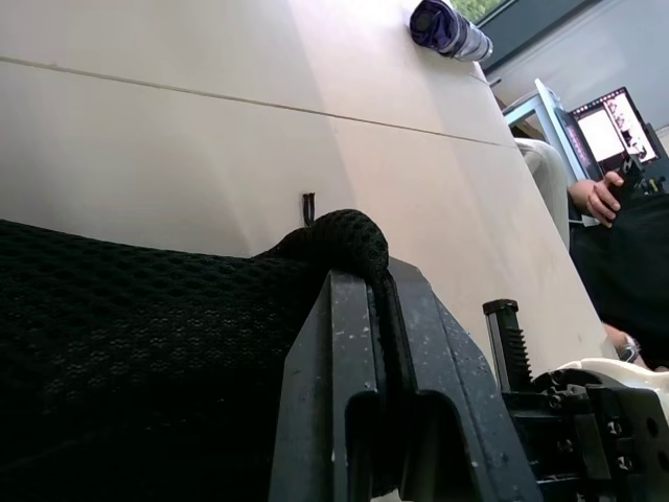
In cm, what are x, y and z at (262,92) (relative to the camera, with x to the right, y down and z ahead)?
(-3.9, -8.9, 22.7)

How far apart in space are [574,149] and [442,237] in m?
1.309

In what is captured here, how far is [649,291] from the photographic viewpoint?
0.850 meters

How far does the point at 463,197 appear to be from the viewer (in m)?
0.382

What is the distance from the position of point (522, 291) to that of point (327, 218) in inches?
14.14

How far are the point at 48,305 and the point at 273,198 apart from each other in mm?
132

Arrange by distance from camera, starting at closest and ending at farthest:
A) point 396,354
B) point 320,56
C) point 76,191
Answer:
point 396,354 → point 76,191 → point 320,56

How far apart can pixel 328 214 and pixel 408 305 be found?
35mm

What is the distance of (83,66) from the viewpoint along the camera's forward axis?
0.155 meters

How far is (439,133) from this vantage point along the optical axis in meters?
0.398

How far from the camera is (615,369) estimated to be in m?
0.160

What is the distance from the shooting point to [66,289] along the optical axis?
0.271 feet

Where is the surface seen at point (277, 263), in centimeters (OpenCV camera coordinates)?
(-1.4, 0.2, 10.1)

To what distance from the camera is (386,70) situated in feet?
1.184

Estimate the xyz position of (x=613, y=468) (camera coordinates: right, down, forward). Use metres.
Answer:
(0.089, 0.069, 0.130)

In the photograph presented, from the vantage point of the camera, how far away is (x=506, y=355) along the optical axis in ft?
0.575

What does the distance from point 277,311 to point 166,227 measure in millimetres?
86

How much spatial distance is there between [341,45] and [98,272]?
0.288 metres

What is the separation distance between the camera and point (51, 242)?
9.2 centimetres

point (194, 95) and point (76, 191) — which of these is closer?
point (76, 191)

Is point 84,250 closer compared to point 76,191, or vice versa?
point 84,250

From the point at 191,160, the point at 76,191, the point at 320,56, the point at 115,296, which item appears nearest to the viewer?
the point at 115,296

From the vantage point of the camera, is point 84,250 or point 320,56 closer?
point 84,250
